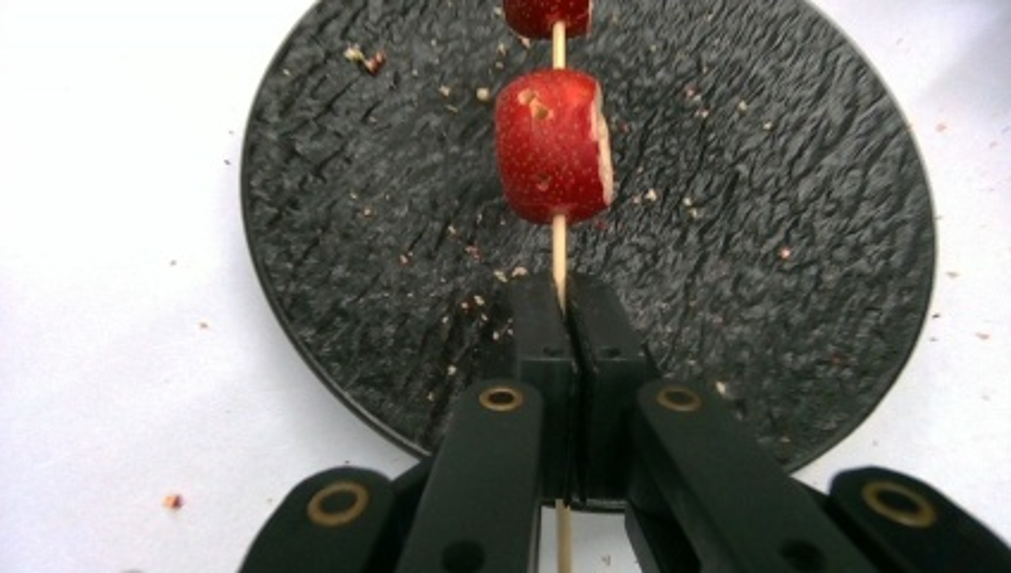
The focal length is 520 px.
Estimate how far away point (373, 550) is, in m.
0.052
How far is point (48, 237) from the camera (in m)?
0.158
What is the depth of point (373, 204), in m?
0.154
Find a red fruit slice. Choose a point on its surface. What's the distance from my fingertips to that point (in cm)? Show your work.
Where the fingertips would meet: pixel (550, 321), depth: about 11.4 cm
Red fruit slice: pixel (551, 142), depth: about 9.2 cm
Forward = object depth - fingertip depth = 9.2 - 11.4 = -2.2 cm
Right of the fingertips: about -0.1 cm
Down from the fingertips: about -3.3 cm
Total distance = sqrt(forward^2 + right^2 + down^2) = sqrt((-2.2)^2 + (-0.1)^2 + (-3.3)^2) = 4.0 cm
